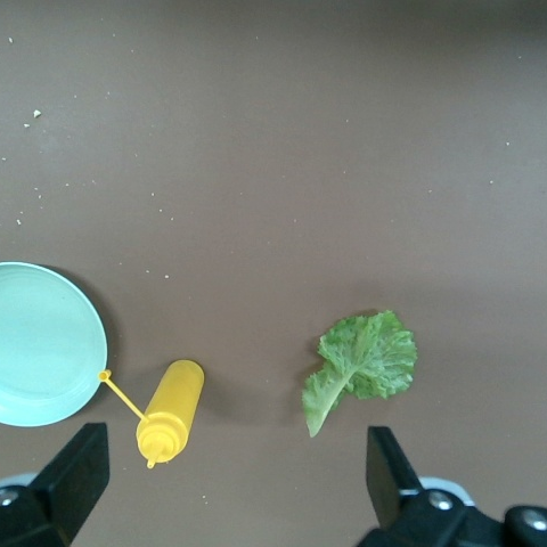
does the green lettuce leaf near column 370, row 352 fall within 20cm of gripper tips
Yes or no?
No
What direction, left or right, puts the gripper in line with the yellow squeeze bottle near column 162, row 432?
Left
What distance separates the yellow squeeze bottle near column 162, row 432 from the camera? Round it.
39cm
